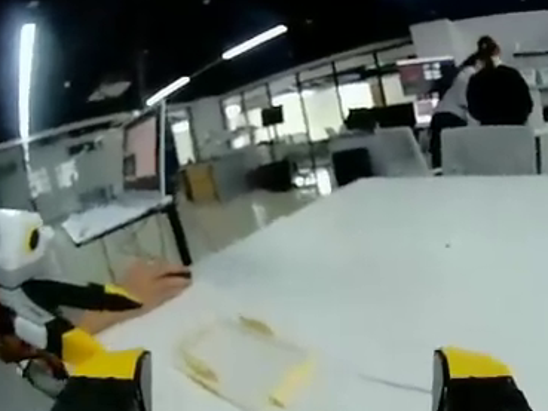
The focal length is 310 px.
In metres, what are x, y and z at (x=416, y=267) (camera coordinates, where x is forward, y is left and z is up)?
(0.481, -0.238, -0.105)

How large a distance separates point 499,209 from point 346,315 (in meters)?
0.509

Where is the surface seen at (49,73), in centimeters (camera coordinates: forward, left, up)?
(334.9, 322.1, 187.0)

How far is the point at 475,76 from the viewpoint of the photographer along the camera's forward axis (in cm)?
196.7

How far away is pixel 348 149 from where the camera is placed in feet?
14.504

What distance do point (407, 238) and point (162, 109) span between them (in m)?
0.635

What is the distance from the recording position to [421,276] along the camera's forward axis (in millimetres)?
450

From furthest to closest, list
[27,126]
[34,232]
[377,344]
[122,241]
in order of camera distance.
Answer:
[27,126] → [122,241] → [377,344] → [34,232]

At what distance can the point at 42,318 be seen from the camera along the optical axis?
0.201m

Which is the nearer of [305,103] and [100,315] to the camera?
[100,315]

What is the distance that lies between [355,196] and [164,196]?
24.36 inches

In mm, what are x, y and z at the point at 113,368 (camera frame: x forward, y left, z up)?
(86, 55, -55)

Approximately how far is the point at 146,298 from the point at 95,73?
4765 millimetres

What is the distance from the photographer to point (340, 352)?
334 mm

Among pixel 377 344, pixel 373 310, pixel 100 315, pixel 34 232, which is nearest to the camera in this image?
pixel 34 232

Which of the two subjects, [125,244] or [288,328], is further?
[125,244]

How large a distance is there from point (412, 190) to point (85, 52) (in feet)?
14.195

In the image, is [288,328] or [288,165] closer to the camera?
[288,328]

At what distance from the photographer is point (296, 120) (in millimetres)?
5122

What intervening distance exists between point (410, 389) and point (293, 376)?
12.9 cm

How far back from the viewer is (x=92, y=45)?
10.612 ft

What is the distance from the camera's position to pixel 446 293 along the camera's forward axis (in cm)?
38.7

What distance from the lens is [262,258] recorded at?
675mm
